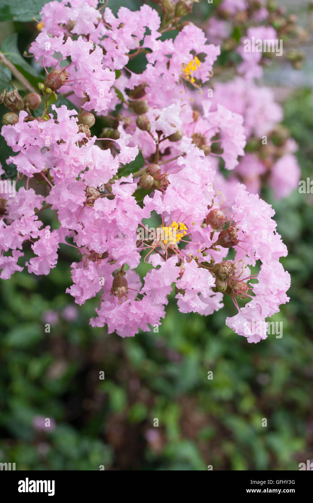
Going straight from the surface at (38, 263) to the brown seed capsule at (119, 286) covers 1.6 in.
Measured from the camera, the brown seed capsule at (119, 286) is 12.5 in away.
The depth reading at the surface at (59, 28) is 12.8 in.
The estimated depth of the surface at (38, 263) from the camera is 12.3 in.
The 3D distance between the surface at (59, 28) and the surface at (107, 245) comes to 4.4 in.
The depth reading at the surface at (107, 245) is 11.9 in.
